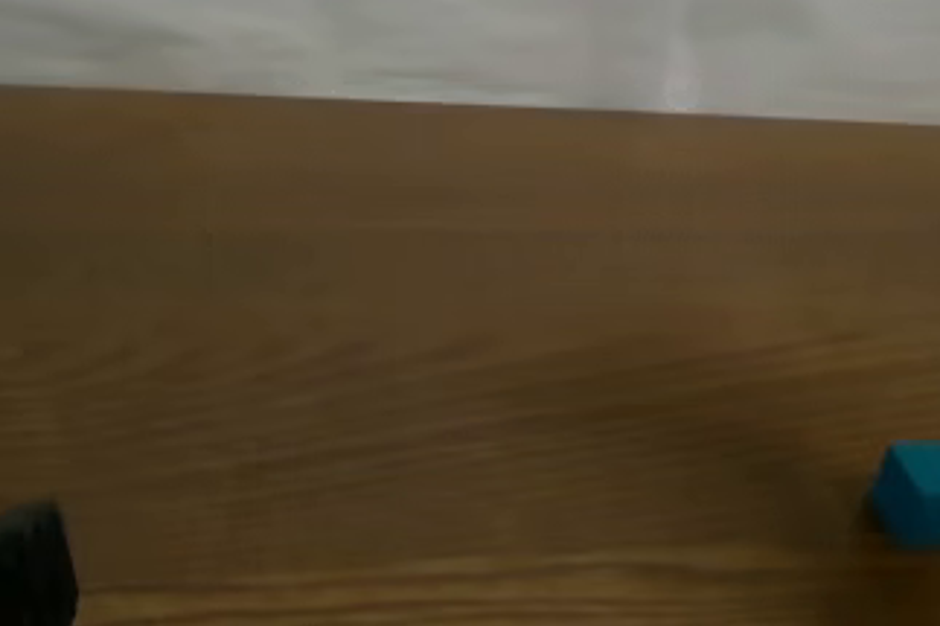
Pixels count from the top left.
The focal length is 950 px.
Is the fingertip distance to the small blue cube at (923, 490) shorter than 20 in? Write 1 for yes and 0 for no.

1

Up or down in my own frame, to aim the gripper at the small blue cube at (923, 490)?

down

